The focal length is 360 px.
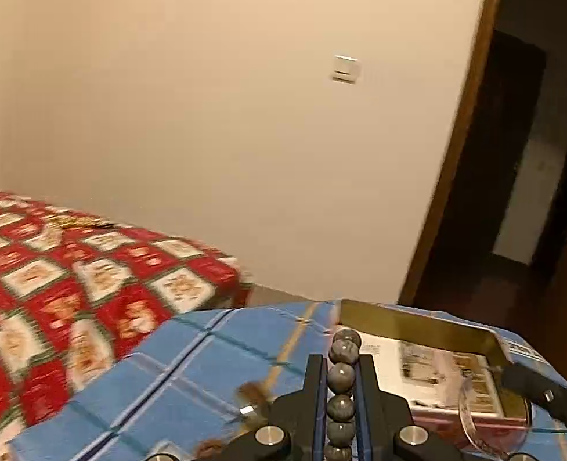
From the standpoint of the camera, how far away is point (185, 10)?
1243 mm

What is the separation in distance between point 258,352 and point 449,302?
77.21 inches

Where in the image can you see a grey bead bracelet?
(342, 408)

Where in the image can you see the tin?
(414, 318)

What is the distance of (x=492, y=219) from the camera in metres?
2.66

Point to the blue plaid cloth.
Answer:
(147, 396)

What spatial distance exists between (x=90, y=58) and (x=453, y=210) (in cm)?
273.9

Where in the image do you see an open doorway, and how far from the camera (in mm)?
(536, 164), 2437 mm

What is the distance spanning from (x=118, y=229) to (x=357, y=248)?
0.98m

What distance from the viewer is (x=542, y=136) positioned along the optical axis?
2.35 m

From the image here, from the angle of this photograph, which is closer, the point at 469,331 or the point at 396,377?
the point at 396,377

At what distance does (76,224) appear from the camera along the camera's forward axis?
0.57 m

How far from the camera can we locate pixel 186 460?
0.20 meters

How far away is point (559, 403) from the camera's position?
130 millimetres

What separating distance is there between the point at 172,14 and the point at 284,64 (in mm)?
559

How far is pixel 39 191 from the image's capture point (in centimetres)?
162.0

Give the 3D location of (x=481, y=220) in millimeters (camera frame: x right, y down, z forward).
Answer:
(1657, -117, 2681)

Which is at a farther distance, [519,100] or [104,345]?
[519,100]

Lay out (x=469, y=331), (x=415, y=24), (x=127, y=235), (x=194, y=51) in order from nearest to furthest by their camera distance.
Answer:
1. (x=469, y=331)
2. (x=127, y=235)
3. (x=415, y=24)
4. (x=194, y=51)

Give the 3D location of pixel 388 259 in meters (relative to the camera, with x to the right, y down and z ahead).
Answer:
(0.416, 0.111, 1.373)

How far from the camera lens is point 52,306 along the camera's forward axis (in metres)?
0.33
